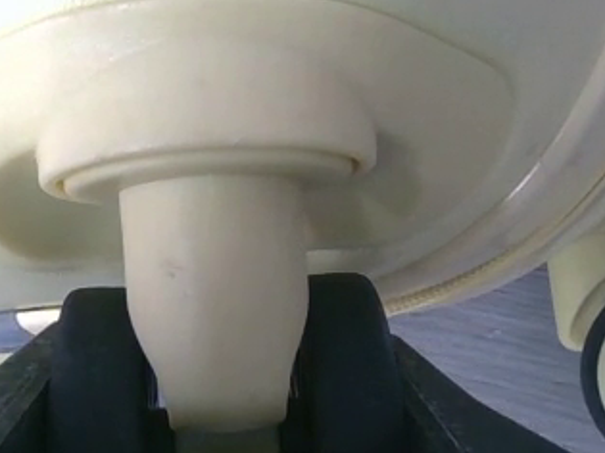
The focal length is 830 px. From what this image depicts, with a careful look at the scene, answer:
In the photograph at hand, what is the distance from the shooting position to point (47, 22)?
0.11 metres

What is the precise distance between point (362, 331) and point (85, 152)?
0.04 meters

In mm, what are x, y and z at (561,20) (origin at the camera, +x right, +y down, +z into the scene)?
(37, -30, 124)

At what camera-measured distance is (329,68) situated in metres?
0.11

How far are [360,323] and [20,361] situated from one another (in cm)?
5.0

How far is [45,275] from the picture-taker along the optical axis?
5.74 inches

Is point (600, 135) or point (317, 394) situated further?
point (600, 135)

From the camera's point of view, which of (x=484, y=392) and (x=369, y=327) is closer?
(x=369, y=327)

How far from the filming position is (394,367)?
0.11 meters

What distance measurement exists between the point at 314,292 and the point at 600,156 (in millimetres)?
63

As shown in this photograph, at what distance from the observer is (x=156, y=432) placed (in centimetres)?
11.1

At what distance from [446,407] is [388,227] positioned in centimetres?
3.9

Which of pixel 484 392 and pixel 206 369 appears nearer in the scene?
pixel 206 369

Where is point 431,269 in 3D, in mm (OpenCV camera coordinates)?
(24, 8, 157)

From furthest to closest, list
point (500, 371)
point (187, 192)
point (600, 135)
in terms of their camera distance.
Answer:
1. point (500, 371)
2. point (600, 135)
3. point (187, 192)

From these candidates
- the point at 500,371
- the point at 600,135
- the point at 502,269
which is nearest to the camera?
the point at 600,135

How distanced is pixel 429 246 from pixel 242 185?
5.5 centimetres

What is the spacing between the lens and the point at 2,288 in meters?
0.16

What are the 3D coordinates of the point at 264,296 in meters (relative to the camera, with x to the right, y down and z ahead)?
(-0.005, 0.009, 0.107)

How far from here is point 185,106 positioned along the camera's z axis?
0.10m

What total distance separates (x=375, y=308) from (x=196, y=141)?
0.123 feet

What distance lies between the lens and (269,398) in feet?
0.36

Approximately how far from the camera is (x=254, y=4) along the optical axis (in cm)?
10.3
